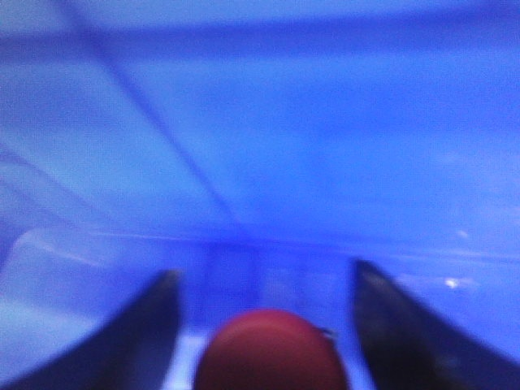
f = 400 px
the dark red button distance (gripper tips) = 2.2cm.
